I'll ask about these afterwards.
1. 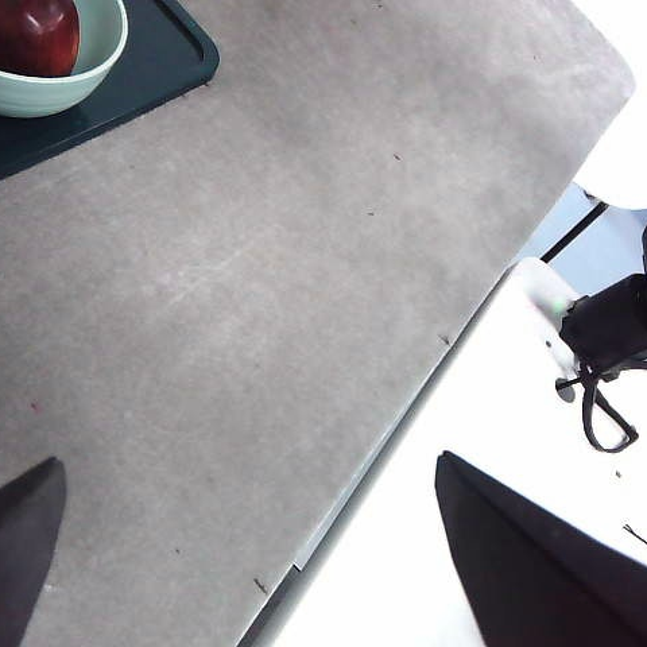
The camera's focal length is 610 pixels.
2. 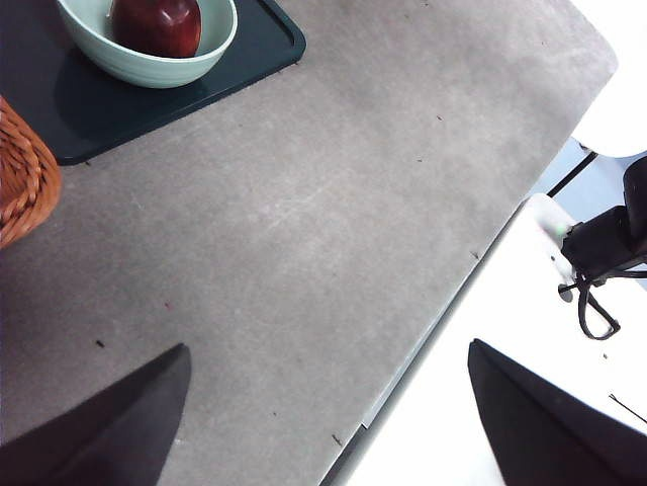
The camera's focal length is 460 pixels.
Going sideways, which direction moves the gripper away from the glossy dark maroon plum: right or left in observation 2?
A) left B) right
B
